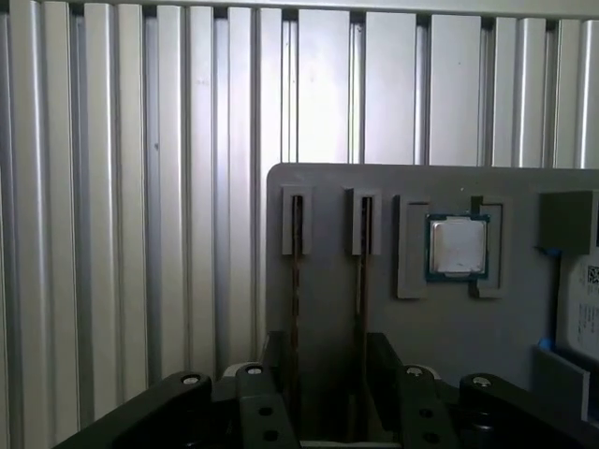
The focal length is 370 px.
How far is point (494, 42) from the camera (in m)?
0.218
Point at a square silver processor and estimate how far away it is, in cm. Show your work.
Location: (459, 238)
Edge pixels: (457, 216), (457, 276)
Size in pixels = 276 − 216 = 60 px
Real size ≈ 3.3 cm
Distance from the camera = focal length × real size ÷ size in pixels = 370 × 3.3 ÷ 60 = 20.4 cm
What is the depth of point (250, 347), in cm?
21.9
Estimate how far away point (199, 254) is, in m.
0.216
